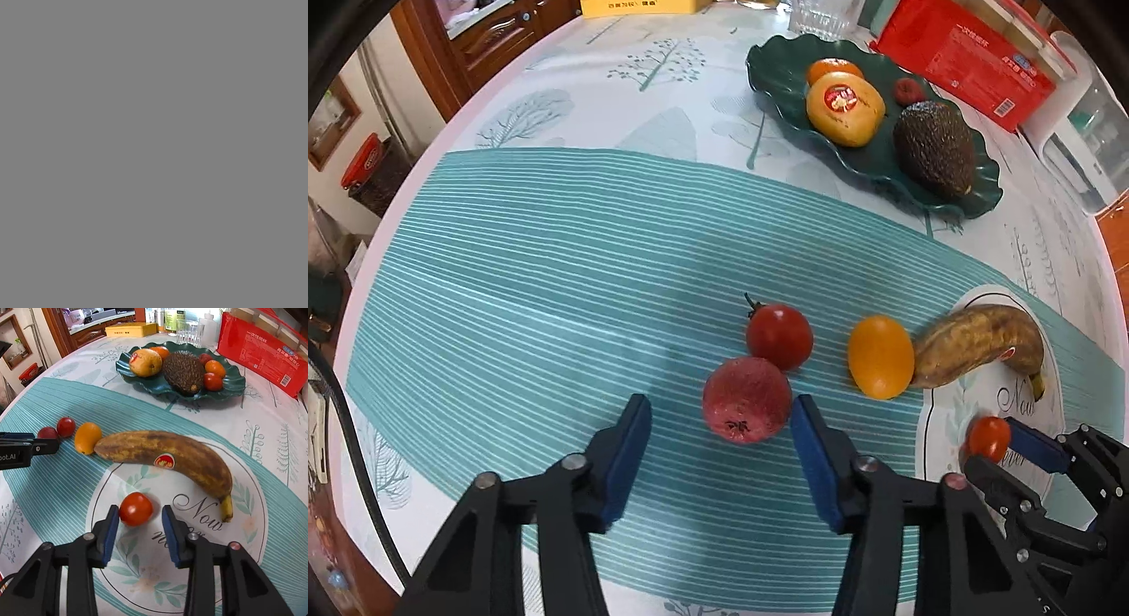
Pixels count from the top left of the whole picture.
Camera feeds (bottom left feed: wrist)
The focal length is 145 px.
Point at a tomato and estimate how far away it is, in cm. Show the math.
Position in the image: (135, 509)
Edges: (124, 498), (147, 521)
Span in the image = √((147 - 124)² + (521 - 498)²) = 33 px
Physical span ≈ 2.8 cm
Distance from the camera = focal length · physical span / span in the image = 145 · 2.8 / 33 = 12.3 cm
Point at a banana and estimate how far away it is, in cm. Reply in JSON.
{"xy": [170, 459], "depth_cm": 12.4}
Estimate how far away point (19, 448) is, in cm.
8.5
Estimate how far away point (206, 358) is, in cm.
19.4
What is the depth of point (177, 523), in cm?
9.3
